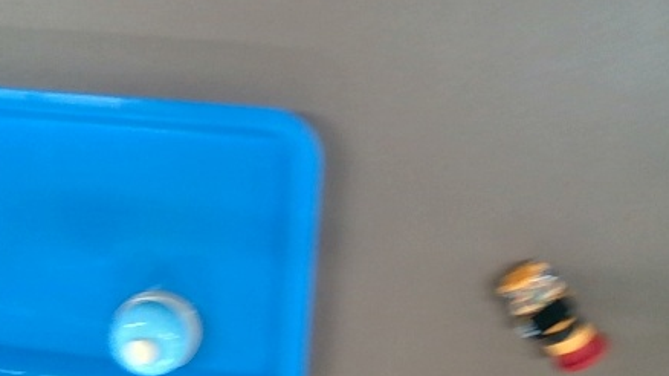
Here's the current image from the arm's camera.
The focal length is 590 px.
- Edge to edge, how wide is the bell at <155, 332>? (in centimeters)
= 7.0
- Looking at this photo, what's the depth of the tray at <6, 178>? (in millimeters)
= 456
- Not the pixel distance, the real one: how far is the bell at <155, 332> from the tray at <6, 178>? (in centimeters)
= 16.8
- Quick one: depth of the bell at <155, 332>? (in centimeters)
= 43.5
